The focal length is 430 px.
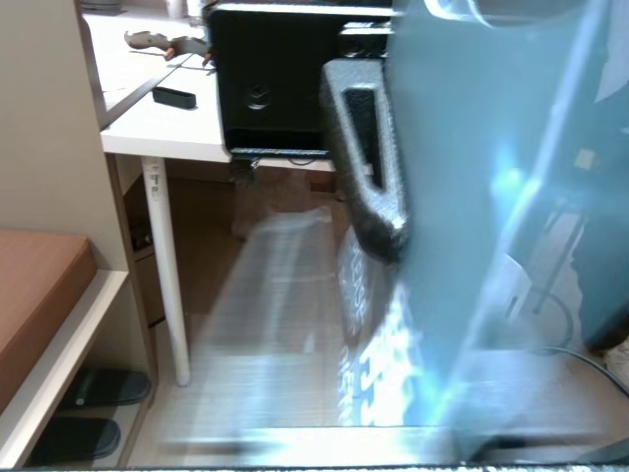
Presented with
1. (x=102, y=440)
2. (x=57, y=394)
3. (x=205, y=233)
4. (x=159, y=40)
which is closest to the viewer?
(x=57, y=394)

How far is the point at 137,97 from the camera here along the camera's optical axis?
83.0cm

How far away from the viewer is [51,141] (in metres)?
0.71

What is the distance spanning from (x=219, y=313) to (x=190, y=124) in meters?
0.76

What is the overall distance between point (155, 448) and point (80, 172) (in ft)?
2.18

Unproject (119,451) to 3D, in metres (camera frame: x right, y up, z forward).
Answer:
(-0.425, -0.469, 0.915)

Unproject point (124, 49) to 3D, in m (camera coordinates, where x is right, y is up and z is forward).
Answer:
(-0.470, 0.462, 1.053)

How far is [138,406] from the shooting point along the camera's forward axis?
1.00 m

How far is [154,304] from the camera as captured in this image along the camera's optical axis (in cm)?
126.2

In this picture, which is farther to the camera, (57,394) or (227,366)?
(227,366)

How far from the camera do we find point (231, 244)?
1.67 metres

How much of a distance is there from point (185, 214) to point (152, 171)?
3.366ft

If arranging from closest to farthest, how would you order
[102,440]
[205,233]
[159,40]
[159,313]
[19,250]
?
[19,250] → [102,440] → [159,40] → [159,313] → [205,233]

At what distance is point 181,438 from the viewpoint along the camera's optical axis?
102.5 centimetres

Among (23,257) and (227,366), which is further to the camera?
(227,366)

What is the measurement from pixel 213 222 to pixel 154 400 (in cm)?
82.9

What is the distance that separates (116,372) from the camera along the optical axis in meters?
1.03

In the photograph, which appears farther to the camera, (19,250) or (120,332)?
(120,332)

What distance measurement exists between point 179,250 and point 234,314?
38.9cm

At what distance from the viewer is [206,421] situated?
1067mm

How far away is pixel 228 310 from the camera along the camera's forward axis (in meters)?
1.38

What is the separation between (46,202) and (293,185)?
87.3 centimetres

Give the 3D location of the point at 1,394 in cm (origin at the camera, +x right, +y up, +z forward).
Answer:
(-43.6, -22.1, 58.4)
